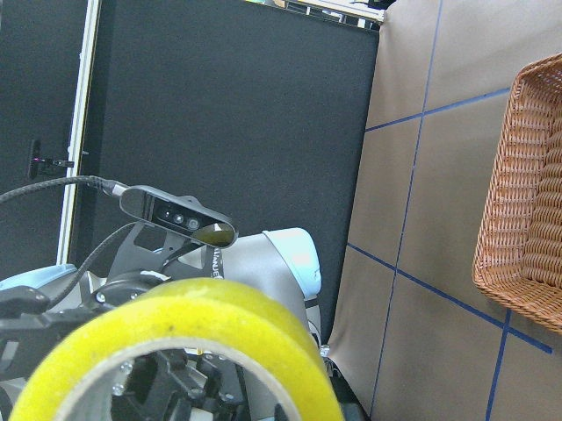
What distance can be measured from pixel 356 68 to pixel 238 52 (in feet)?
1.34

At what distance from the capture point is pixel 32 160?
119.3 cm

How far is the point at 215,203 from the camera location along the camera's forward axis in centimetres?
137.8

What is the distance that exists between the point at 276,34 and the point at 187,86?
13.40 inches

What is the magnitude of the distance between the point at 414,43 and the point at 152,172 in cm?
88.5

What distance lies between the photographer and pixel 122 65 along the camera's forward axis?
1.28 metres

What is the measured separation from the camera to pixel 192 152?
1347 millimetres

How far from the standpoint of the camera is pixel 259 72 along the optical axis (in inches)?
53.22

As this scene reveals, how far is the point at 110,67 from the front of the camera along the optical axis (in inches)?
50.23

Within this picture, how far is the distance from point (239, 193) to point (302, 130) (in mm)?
307

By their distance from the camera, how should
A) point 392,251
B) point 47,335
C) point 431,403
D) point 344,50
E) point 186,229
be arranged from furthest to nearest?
point 344,50
point 392,251
point 431,403
point 186,229
point 47,335

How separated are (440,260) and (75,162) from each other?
106.3cm

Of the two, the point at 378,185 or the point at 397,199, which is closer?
the point at 397,199

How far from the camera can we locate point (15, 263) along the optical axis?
49.69 inches

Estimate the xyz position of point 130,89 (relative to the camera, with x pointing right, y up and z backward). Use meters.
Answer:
(-0.483, 0.381, -1.293)

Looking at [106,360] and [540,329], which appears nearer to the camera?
[106,360]

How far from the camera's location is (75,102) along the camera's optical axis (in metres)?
1.23

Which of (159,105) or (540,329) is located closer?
(540,329)

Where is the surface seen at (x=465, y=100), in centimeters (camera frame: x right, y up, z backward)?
(38.0, 22.6, -84.0)

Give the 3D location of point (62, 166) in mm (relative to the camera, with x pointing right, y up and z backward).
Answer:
(-662, 130, -1225)

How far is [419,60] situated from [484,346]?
2.429 feet

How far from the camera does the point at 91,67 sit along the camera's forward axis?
4.073 feet

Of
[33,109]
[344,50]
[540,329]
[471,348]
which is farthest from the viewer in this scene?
[344,50]
